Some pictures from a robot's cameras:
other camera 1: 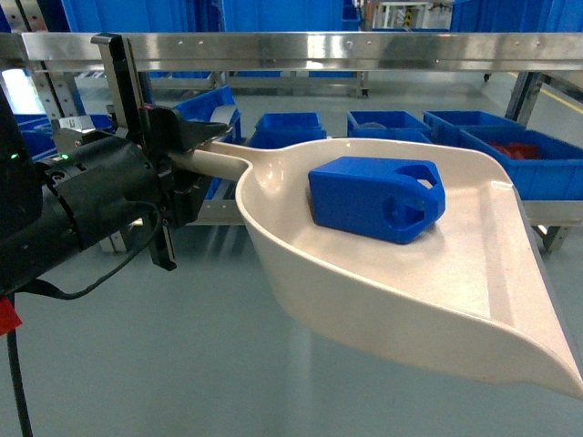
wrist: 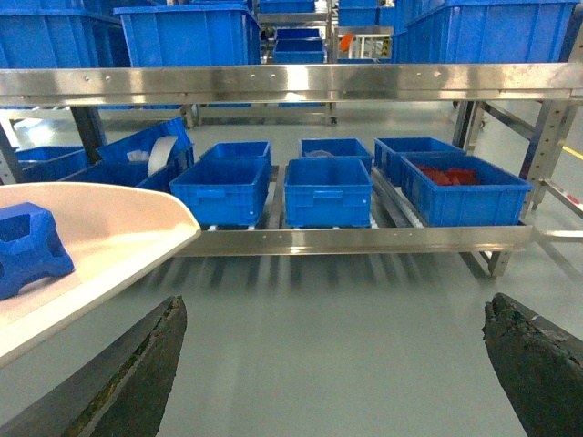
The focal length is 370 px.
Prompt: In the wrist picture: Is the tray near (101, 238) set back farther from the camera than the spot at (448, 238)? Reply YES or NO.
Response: NO

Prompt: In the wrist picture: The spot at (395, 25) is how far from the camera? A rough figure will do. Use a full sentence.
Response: From the lens, the spot at (395, 25) is about 6 ft away.

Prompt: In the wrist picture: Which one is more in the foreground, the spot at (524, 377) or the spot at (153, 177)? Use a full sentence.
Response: From the camera's viewpoint, the closer of the spot at (524, 377) and the spot at (153, 177) is the spot at (524, 377).

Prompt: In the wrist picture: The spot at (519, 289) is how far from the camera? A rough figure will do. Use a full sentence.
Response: The depth of the spot at (519, 289) is 5 ft.

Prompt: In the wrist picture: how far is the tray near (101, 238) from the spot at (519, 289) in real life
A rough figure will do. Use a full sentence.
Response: Measured in 3D, the distance from the spot at (519, 289) to the tray near (101, 238) is 6 ft.

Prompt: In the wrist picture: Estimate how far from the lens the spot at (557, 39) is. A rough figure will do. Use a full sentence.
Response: The spot at (557, 39) sits 3 ft from the camera.

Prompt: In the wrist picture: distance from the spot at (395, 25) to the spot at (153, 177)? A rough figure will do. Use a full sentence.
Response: As the crow flies, the spot at (395, 25) to the spot at (153, 177) is 4 ft.

